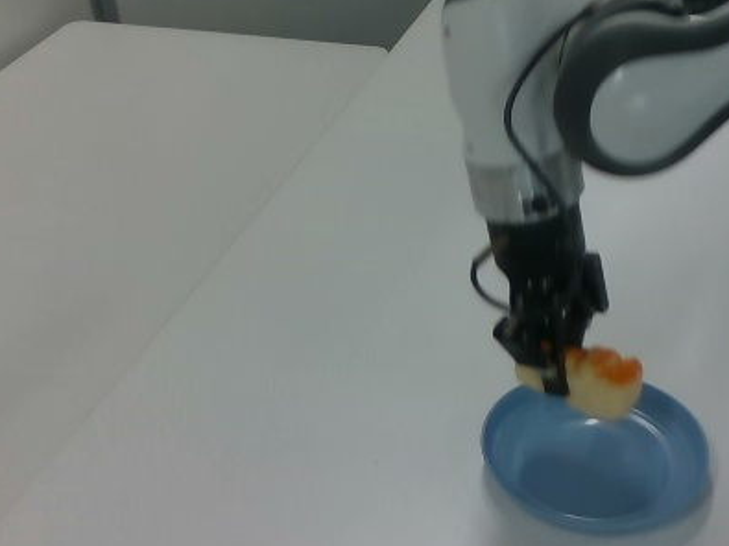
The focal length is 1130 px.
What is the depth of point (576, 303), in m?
0.932
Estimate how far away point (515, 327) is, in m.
0.885
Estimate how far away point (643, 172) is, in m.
0.749
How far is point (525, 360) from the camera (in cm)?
92.7
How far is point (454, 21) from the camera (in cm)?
79.0
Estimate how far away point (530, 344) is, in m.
0.898
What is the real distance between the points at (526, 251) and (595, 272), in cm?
11.2
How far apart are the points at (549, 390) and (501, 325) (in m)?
0.096
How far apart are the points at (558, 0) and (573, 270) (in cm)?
23.7
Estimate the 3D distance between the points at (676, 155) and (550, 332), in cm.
22.9
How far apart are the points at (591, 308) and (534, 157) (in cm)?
19.0
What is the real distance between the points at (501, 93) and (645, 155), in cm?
12.6
